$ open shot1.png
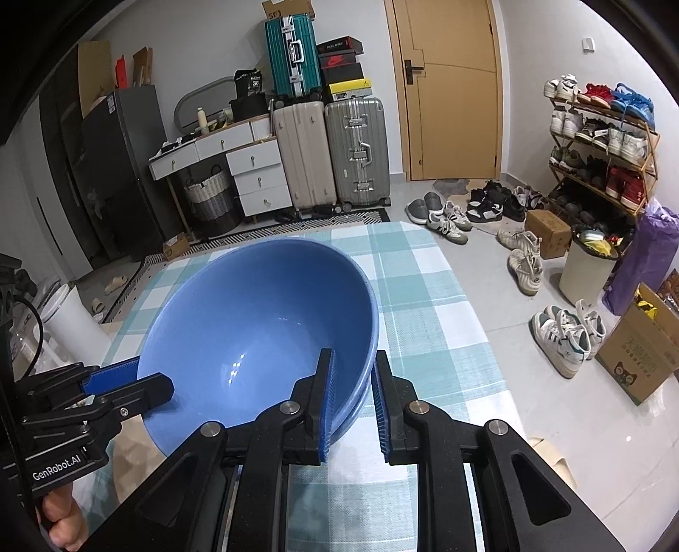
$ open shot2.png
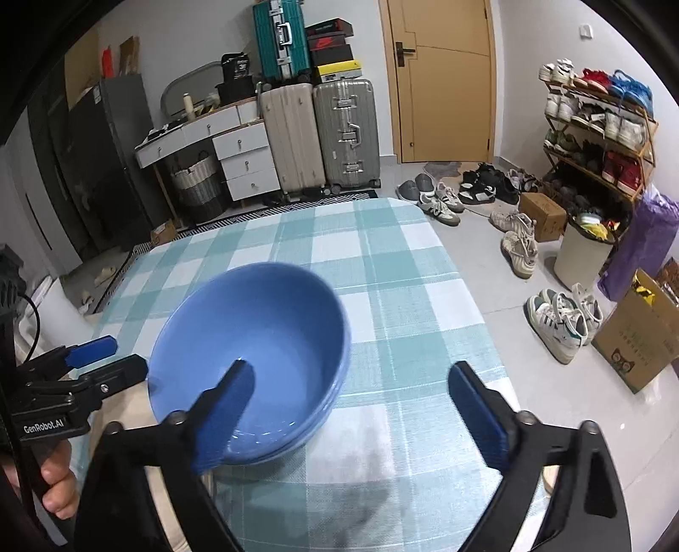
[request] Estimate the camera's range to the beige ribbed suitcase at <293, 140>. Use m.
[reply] Roughly 1.51 m.
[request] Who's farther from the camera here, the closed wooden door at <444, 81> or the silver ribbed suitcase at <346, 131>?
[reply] The closed wooden door.
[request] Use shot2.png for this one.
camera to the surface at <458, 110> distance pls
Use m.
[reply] Roughly 1.98 m.
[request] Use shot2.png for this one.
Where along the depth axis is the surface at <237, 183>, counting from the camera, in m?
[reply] Roughly 1.70 m.
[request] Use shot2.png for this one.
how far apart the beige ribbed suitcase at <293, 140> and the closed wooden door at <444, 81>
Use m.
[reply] Roughly 1.66 m.
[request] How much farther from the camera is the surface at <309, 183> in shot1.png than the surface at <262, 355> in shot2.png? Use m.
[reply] 1.47 m.
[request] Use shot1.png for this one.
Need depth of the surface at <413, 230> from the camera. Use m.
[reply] Roughly 0.58 m.
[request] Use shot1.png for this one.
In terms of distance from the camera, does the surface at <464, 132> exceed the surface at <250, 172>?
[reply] Yes.
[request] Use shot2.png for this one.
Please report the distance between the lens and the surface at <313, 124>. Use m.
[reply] Roughly 1.45 m.
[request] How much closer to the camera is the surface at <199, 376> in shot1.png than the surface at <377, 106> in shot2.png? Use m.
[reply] 1.74 m.
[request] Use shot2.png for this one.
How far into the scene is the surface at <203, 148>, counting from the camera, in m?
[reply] Roughly 1.81 m.
